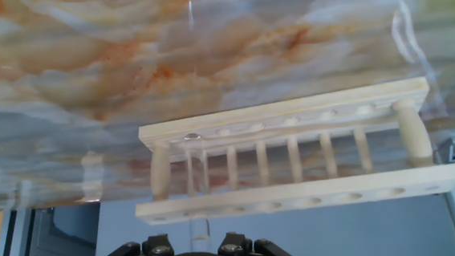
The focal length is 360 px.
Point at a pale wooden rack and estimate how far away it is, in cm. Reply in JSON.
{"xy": [359, 111], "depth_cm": 29.0}
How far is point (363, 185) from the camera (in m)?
0.249
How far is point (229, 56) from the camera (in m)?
0.241
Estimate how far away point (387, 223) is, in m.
0.599
